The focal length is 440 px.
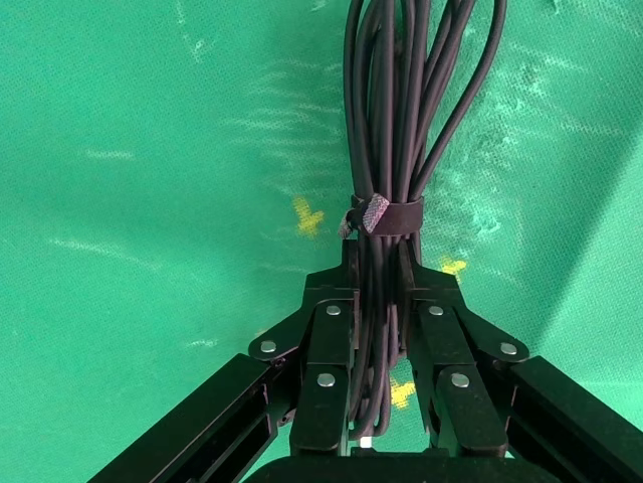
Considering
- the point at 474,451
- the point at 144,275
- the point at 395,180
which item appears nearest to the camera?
the point at 474,451

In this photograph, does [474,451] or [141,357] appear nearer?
[474,451]

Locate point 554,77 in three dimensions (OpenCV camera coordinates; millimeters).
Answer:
(84, -59, 152)

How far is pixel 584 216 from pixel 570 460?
4.24 inches

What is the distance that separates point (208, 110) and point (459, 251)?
111 mm

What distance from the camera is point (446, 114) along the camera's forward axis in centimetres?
15.6

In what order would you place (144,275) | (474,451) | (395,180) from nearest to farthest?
1. (474,451)
2. (395,180)
3. (144,275)

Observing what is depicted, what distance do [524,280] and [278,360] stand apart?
114mm

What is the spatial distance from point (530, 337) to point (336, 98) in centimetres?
12.5

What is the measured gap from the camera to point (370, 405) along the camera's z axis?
0.16 meters

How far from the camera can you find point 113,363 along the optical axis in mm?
200

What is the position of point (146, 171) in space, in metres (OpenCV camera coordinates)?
(-0.068, -0.027, 0.177)

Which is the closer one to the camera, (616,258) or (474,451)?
(474,451)

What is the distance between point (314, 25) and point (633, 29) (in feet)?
0.37

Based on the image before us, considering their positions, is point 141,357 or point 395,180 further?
point 141,357

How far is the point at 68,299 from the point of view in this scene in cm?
19.5

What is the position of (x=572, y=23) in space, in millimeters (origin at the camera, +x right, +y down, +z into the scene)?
(88, -77, 147)

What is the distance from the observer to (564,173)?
160 mm

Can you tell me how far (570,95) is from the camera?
0.15 metres

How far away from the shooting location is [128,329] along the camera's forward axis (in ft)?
0.64

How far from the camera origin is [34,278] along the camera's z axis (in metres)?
0.19

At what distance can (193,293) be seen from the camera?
188 millimetres

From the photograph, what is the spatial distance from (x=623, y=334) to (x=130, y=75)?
22.2 centimetres
